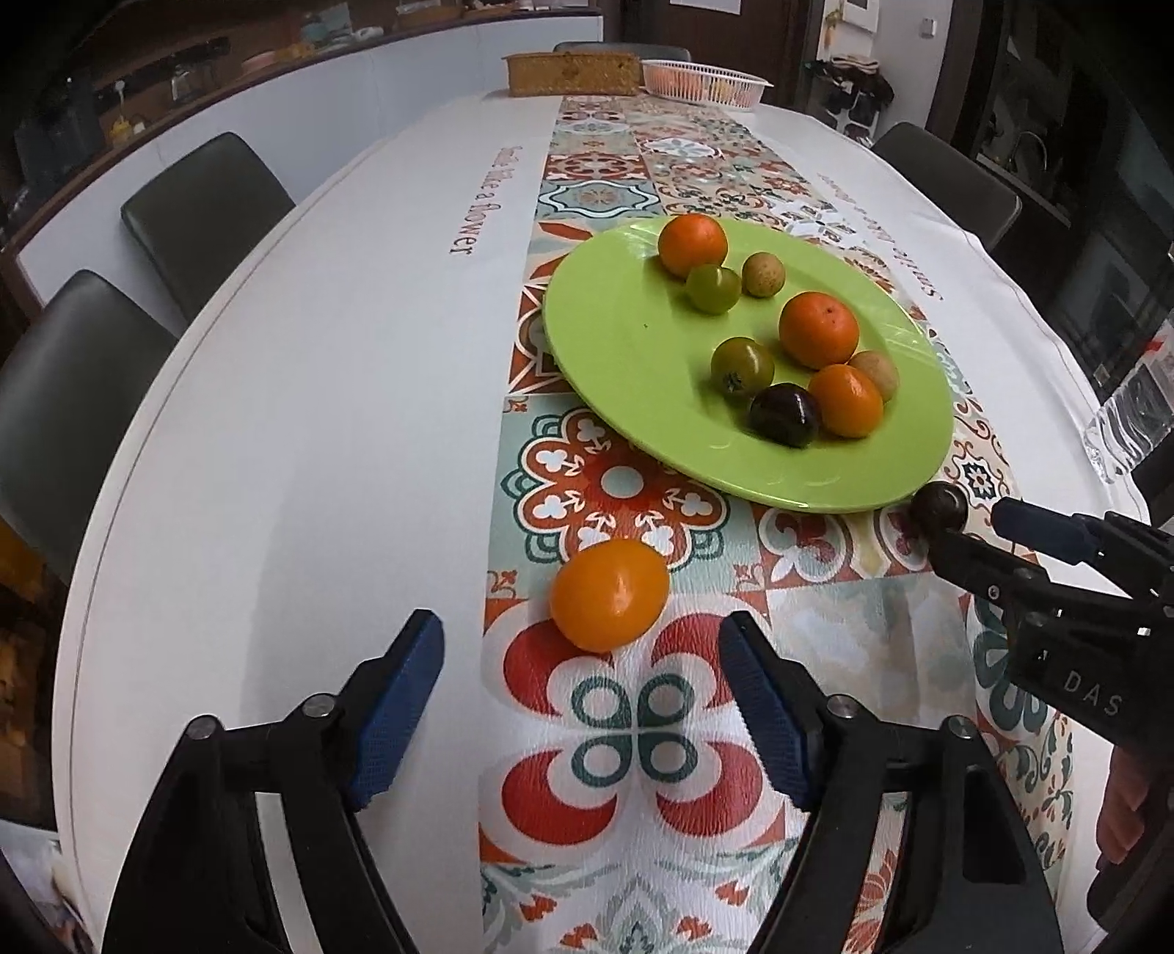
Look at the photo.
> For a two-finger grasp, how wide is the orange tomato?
Something like 0.038 m.
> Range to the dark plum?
Its depth is about 0.147 m.
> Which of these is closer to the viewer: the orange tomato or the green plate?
The orange tomato is nearer.
